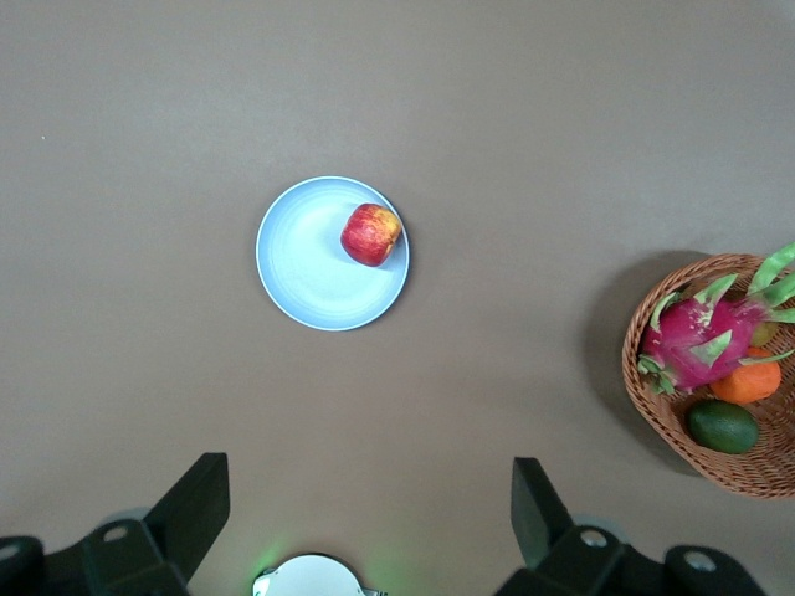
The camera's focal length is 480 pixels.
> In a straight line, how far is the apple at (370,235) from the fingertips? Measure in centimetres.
That's about 42.3 cm.
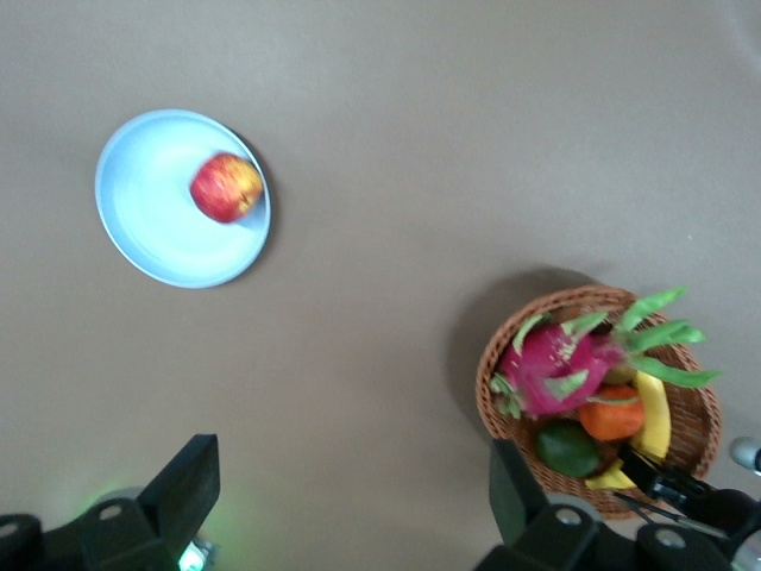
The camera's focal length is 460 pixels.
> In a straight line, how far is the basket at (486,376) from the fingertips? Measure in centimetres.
That's about 37.6 cm.
